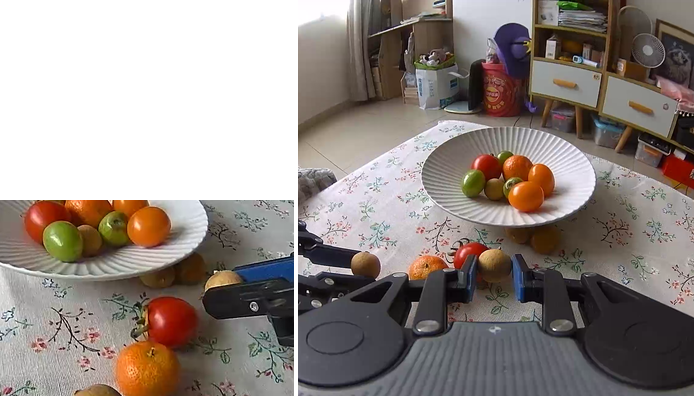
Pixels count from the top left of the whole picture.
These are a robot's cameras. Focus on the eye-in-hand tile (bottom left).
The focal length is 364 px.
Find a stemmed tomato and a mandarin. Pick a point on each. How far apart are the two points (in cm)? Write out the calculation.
Stemmed tomato: pixel (170, 321), depth ≈ 21.6 cm
Mandarin: pixel (146, 372), depth ≈ 19.0 cm
Difference across the image ≈ 3.3 cm
Depth difference = 21.6 − 19.0 = 2.6 cm
Straight-line distance = √(difference across the image² + depth difference²) = √(3.3² + 2.6²) = 4.2 cm
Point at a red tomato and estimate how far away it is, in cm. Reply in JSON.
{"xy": [44, 218], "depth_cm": 26.8}
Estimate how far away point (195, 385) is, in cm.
21.8
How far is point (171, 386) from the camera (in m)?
0.19
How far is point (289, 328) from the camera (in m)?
0.13
